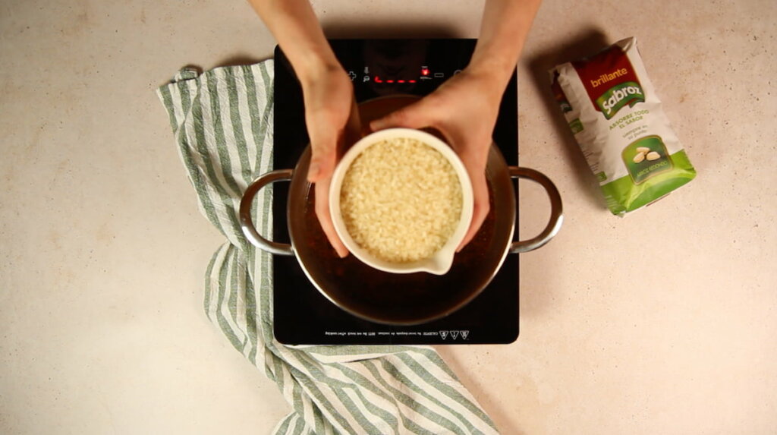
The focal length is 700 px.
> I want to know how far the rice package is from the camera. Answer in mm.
795 millimetres
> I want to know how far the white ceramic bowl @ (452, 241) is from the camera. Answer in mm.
596 millimetres
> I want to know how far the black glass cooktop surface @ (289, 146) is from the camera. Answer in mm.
806 millimetres
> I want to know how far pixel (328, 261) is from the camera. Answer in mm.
696 millimetres
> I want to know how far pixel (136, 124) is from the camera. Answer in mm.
875 millimetres
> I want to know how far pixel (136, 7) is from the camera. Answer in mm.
868 millimetres
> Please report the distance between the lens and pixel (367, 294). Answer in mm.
696 millimetres
